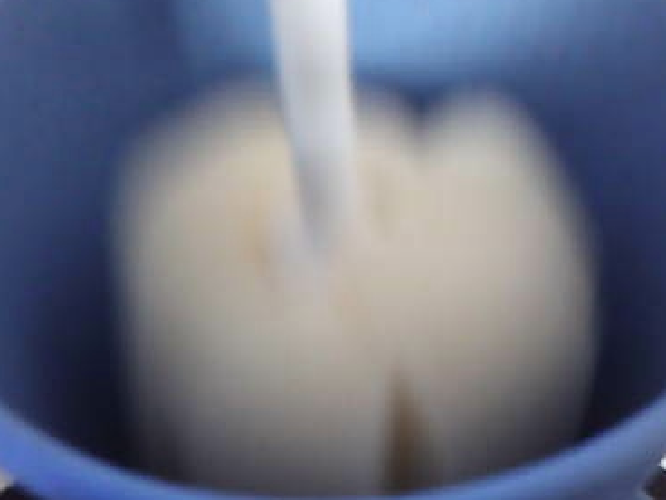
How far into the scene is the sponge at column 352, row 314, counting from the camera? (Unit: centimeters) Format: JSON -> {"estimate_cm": 10.7}
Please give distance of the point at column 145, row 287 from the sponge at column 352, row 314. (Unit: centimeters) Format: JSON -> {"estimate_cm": 2.8}
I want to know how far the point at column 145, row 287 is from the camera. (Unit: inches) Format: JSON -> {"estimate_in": 4.3}
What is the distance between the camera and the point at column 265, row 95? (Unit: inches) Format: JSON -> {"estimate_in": 4.4}
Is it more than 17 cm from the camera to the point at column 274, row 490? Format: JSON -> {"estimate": false}
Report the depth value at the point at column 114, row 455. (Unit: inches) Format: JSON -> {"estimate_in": 4.3}
